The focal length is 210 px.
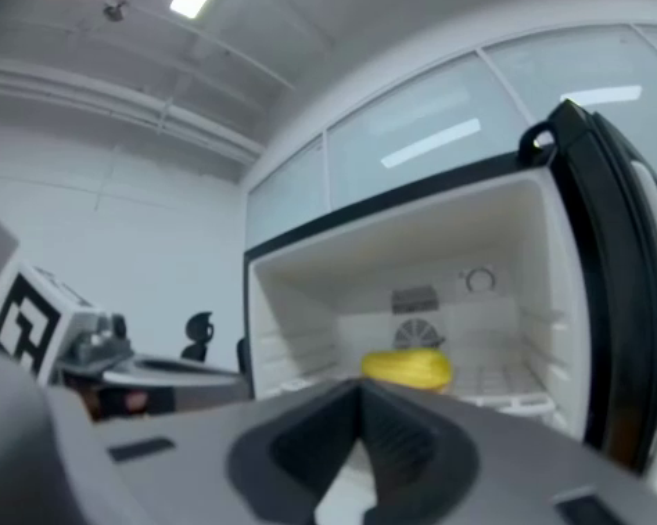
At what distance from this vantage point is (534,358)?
0.505 ft

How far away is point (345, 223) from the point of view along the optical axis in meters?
0.210

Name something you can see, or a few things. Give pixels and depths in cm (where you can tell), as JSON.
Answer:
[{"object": "corn", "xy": [408, 367], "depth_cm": 18.9}, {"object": "fridge door", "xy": [617, 291]}]

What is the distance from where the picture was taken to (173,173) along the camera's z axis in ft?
5.820

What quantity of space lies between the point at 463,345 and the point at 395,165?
2.993 feet

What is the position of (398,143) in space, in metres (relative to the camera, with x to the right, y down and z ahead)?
(0.339, -0.614, 0.952)

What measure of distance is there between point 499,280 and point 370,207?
0.243m

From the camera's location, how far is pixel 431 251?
27.2 cm

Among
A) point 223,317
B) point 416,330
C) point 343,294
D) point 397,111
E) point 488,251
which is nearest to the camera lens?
point 488,251

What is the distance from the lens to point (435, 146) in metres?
0.809

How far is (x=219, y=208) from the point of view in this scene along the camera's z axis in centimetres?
200.9

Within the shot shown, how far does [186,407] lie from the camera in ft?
0.351

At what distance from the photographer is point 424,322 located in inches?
12.61

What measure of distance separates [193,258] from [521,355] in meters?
2.081

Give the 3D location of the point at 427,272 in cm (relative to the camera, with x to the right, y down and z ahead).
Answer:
(17.1, 1.5, 33.5)

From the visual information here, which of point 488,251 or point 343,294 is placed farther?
point 343,294

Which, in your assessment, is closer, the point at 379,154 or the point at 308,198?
the point at 379,154

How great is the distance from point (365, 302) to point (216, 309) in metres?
1.660
